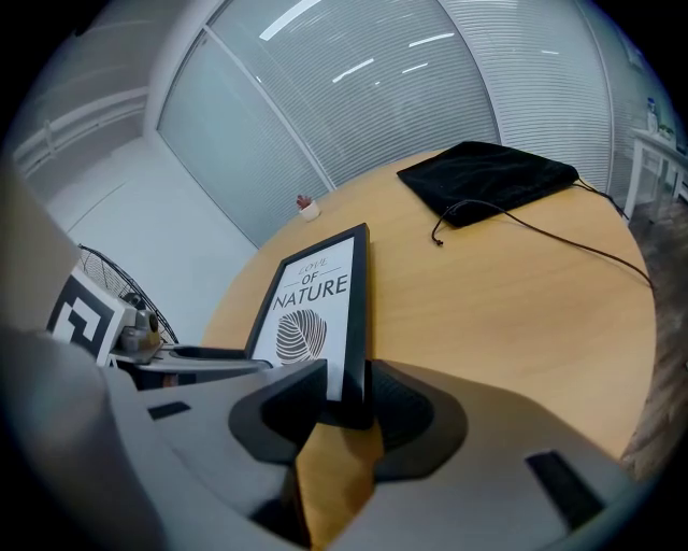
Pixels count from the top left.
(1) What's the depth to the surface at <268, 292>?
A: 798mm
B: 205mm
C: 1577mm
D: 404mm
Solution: B
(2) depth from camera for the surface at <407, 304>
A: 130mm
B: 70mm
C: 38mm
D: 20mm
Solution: A
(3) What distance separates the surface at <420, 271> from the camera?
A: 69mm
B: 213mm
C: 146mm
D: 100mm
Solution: C
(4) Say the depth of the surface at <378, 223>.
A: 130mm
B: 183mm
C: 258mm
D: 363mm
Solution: C
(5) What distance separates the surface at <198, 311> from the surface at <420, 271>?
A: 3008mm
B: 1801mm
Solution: B
